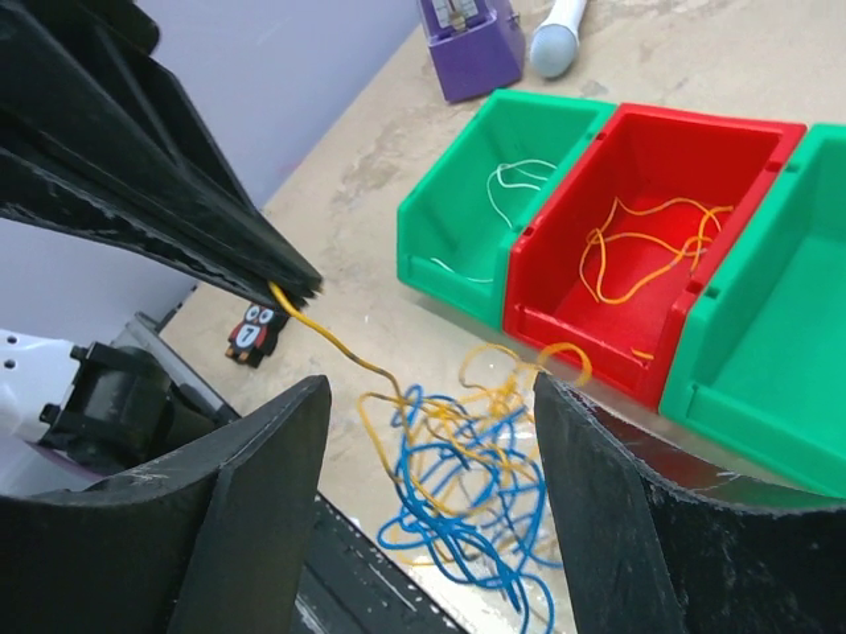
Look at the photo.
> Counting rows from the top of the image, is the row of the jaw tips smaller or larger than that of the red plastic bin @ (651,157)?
Larger.
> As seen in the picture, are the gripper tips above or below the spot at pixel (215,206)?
Below.
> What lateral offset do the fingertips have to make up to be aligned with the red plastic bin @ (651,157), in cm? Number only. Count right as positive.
+15.9
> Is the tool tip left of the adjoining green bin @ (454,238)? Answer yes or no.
Yes.
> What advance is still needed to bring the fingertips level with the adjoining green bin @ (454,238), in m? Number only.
0.273
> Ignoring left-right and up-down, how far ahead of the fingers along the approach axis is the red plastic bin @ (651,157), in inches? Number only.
9.9
